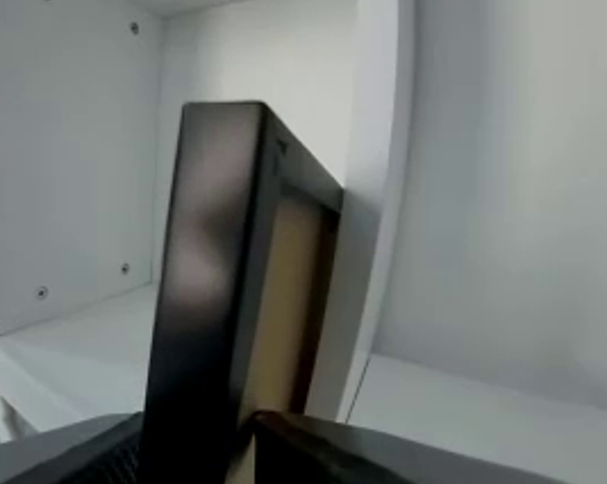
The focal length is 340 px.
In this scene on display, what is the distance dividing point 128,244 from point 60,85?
0.215m

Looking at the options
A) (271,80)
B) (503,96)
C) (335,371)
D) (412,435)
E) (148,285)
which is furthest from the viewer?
(148,285)

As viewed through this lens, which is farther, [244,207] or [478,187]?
[478,187]

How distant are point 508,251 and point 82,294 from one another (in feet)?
1.492

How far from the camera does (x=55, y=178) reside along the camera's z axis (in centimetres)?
28.6

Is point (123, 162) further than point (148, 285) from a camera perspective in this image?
No

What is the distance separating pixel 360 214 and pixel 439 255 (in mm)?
248

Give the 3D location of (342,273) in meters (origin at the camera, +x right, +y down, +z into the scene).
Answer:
(0.015, 0.013, 0.139)

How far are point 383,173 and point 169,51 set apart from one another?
40.9 cm

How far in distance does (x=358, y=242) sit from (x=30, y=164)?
0.312 meters

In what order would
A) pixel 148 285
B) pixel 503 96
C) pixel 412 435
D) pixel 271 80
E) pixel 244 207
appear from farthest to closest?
pixel 148 285, pixel 271 80, pixel 503 96, pixel 412 435, pixel 244 207

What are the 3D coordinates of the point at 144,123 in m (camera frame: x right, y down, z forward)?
(-0.199, -0.156, 0.396)

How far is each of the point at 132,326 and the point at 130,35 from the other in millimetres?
349

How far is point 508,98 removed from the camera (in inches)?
12.00

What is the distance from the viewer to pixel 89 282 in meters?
0.349

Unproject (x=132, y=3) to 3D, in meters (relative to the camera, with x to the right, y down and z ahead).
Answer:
(-0.190, -0.297, 0.332)

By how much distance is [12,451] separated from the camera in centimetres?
5.2

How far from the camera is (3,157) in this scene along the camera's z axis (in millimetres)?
227

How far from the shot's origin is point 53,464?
0.054 metres

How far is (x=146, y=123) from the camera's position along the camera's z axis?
0.399m

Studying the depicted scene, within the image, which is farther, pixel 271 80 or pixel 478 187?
pixel 271 80

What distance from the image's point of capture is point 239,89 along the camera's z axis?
0.380m

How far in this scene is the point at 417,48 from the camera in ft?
1.055
